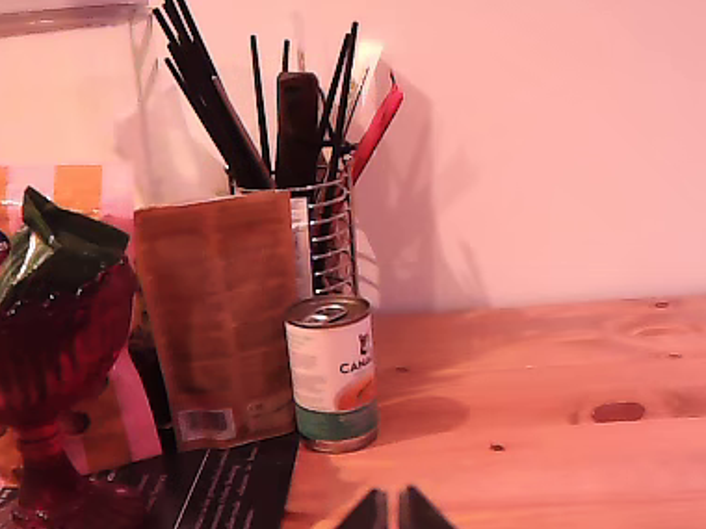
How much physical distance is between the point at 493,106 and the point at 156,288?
13.44 inches

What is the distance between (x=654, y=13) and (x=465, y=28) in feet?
0.471

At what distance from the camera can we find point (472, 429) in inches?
21.76

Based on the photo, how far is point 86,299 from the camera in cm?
38.4

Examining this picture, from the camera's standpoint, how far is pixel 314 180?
1.843ft

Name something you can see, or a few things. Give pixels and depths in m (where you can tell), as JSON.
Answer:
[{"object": "pen holder", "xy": [314, 229], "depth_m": 0.552}, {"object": "tin can", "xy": [329, 372], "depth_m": 0.498}, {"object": "red glass dish", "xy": [10, 379]}]

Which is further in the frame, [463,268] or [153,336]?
[463,268]

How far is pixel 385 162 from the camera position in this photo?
0.712 m

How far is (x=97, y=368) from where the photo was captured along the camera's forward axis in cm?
40.5

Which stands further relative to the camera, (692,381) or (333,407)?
(692,381)

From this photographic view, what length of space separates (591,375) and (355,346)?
0.207 metres

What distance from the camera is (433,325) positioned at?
0.764 metres

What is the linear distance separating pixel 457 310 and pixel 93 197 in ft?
1.303

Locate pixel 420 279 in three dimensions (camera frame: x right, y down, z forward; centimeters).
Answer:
(6.0, 1.3, 73.9)

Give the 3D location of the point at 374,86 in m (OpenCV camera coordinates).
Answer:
(0.017, -0.141, 0.683)

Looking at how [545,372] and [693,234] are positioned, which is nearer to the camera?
[545,372]

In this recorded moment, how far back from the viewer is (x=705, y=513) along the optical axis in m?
0.421

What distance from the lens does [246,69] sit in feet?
2.273
